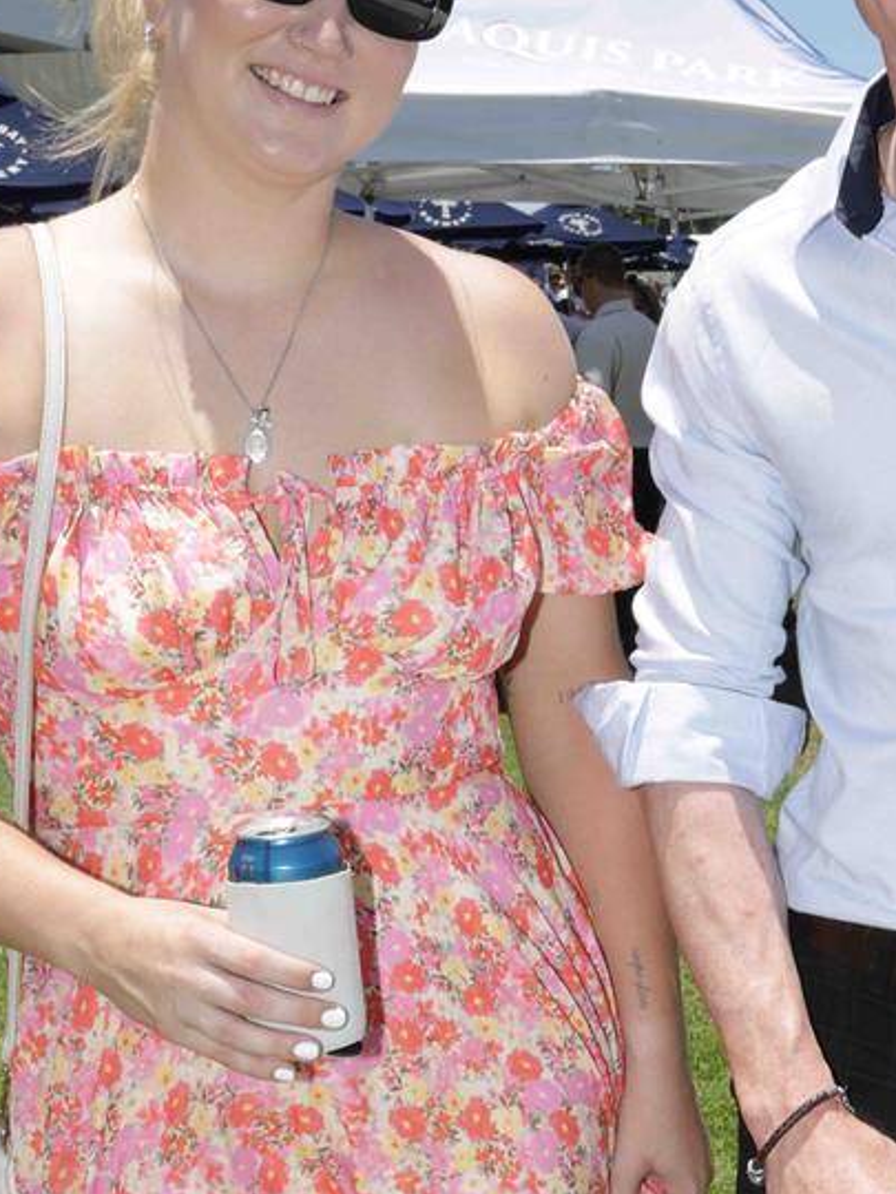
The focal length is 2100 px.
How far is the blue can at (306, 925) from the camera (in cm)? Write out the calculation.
Endpoints: (300, 817), (325, 1056)
Actual span ~ 20.2 cm
Apparent span = sqrt((325 - 300)**2 + (1056 - 817)**2) = 240 px
Depth = focal length * actual span / apparent span = 2100 * 20.2 / 240 = 176.8 cm
